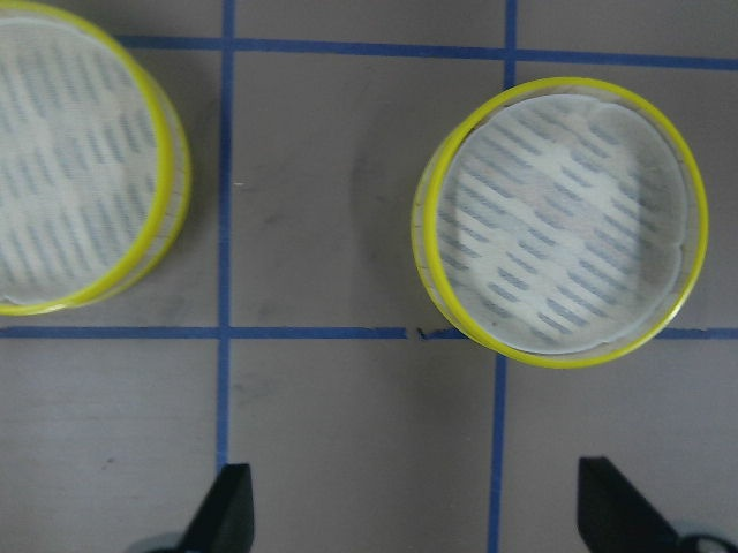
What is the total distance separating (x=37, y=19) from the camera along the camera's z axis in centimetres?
36.9

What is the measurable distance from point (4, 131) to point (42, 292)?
122 millimetres

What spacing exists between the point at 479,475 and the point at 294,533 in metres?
0.167

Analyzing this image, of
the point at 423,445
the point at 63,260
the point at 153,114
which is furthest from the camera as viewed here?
the point at 423,445

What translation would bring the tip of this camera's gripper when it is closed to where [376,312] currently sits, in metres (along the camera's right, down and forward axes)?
(-0.010, -0.026, 0.292)

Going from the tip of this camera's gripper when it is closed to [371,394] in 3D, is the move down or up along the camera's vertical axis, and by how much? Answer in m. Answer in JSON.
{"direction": "down", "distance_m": 0.044}

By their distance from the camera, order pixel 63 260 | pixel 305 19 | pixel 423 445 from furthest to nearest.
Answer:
pixel 423 445 → pixel 305 19 → pixel 63 260

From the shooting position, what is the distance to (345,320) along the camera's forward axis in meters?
0.450

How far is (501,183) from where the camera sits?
0.415 meters

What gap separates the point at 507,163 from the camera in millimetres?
412

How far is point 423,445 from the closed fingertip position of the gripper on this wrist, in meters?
0.316

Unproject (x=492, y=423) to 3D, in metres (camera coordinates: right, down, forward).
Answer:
(0.102, 0.131, 0.463)

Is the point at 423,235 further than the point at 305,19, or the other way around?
the point at 305,19

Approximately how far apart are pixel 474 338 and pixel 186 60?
31.8 centimetres

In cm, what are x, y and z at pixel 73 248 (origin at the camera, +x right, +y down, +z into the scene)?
(-22.9, -1.9, 40.2)

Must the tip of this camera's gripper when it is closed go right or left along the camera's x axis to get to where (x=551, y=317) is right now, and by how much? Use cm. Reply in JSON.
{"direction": "right", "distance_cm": 12.7}

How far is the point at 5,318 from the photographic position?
434 millimetres

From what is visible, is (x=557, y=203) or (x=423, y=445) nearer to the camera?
(x=557, y=203)

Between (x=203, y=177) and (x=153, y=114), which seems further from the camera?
(x=203, y=177)

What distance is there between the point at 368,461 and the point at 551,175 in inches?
11.11

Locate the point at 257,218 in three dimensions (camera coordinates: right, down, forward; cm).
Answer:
(-9.8, -4.5, 44.0)

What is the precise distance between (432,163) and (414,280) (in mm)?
105

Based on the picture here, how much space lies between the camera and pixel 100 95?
1.278ft

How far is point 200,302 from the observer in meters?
0.442

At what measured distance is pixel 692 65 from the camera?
1.491 feet

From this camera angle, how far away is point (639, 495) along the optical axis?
0.123m

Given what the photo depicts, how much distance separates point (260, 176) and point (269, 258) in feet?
0.222
